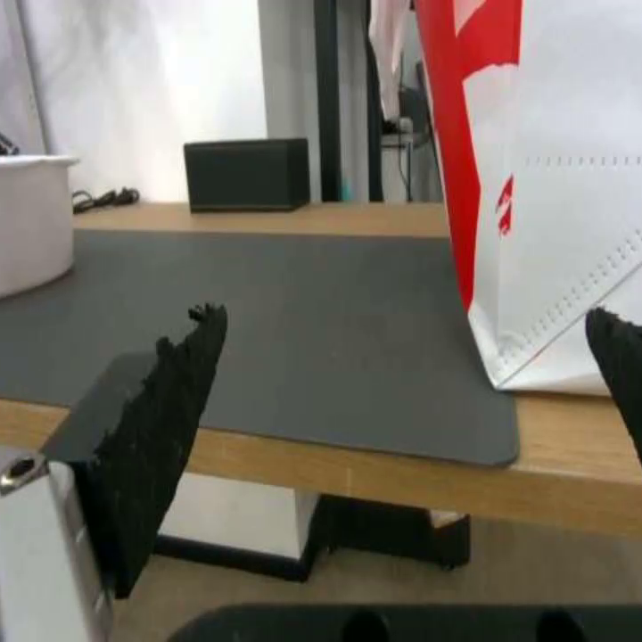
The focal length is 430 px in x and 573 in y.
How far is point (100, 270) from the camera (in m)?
0.512
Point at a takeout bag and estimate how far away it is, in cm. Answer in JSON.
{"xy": [618, 135], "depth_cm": 20.7}
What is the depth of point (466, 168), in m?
0.238
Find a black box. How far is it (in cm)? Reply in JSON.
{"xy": [232, 175], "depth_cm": 78.2}
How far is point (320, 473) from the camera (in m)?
0.231
